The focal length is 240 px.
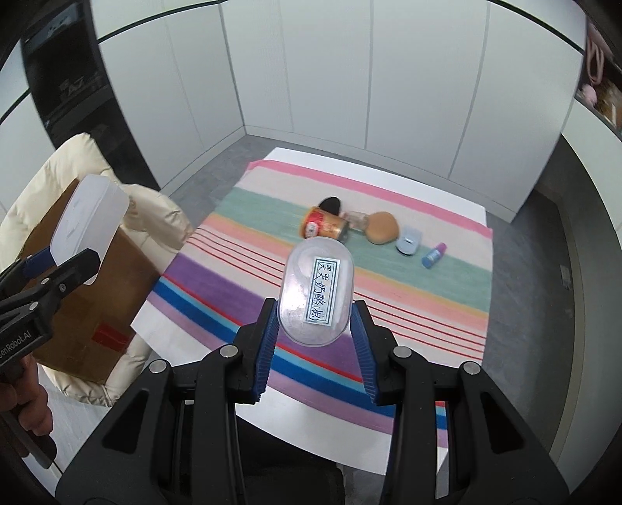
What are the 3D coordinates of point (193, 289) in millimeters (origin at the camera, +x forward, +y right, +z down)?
(362, -199, 76)

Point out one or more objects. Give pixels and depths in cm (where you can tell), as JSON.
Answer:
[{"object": "can", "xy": [325, 227], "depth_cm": 35.8}, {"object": "striped cloth", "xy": [253, 280], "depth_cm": 36.9}, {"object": "clear oval container", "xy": [317, 291]}, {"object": "small blue tube", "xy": [434, 255], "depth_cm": 35.5}]

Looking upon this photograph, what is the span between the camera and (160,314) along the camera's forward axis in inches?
13.15

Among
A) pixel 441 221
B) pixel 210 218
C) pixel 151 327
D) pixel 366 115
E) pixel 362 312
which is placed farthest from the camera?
pixel 366 115

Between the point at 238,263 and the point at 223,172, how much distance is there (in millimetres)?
1100

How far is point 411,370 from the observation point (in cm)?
6.4

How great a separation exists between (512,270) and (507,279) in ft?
0.235

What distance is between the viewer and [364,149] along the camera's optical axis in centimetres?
120.8

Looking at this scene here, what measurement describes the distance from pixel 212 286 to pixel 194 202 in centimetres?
99.0

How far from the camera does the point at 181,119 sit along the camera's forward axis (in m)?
1.066

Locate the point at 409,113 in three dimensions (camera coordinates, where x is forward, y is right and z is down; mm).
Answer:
(913, 446, -597)

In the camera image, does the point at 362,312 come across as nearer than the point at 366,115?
Yes

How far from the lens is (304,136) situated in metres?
1.346

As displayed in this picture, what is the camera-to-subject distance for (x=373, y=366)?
2.83 inches

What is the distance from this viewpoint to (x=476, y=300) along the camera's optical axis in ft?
1.045

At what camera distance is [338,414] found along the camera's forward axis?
0.806 feet

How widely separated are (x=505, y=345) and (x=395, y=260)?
0.760 meters

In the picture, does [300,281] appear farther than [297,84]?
No
